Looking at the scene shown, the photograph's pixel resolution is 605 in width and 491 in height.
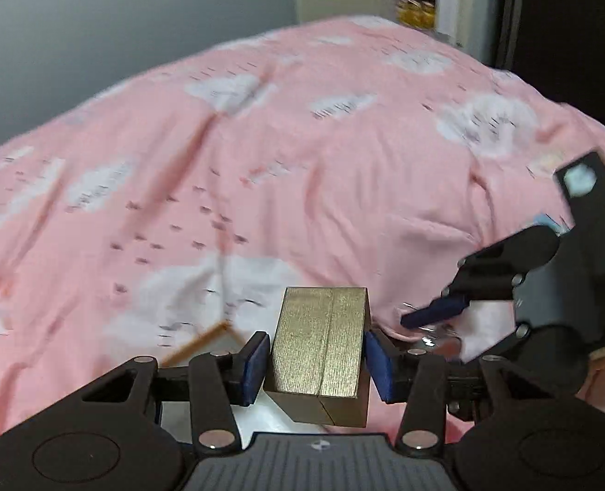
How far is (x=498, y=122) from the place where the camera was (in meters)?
0.492

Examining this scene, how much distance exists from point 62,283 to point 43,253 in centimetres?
11.2

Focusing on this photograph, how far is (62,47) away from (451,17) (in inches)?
124.58

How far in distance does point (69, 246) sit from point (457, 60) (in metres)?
1.103

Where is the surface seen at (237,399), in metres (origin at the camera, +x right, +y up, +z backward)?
(-0.020, -0.047, -0.097)

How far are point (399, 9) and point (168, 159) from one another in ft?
13.736

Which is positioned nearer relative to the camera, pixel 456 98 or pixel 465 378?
pixel 465 378

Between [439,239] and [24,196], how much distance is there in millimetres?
774

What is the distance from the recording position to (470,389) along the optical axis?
8.3 cm

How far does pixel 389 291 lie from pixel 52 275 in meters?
0.462

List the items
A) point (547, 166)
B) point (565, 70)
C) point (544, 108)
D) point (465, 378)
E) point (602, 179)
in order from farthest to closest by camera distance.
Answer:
point (565, 70) > point (544, 108) > point (547, 166) > point (602, 179) > point (465, 378)

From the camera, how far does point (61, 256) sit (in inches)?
17.21

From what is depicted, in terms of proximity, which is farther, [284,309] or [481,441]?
[284,309]

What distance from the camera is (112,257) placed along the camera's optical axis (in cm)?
40.3

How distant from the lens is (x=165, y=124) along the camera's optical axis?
0.616 meters

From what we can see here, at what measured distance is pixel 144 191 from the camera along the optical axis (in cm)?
49.2

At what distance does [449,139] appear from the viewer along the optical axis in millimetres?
441

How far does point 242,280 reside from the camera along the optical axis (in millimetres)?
411

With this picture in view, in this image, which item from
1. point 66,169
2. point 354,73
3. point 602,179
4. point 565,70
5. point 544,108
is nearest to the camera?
point 602,179

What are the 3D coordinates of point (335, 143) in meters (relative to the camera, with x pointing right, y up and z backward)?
(0.052, 0.166, -0.544)

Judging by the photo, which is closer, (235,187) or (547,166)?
(547,166)

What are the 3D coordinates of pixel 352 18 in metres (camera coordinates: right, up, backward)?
(0.207, 1.008, -1.280)

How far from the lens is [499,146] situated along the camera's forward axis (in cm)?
48.3
